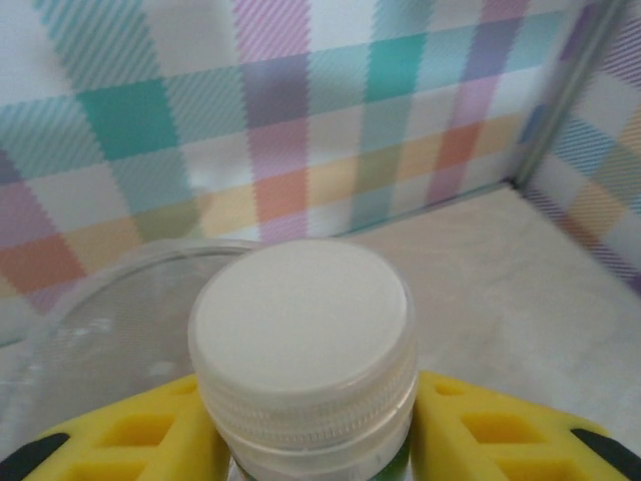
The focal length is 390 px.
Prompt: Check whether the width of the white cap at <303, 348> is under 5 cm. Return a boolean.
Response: True

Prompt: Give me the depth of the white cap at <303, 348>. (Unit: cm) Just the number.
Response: 6.1

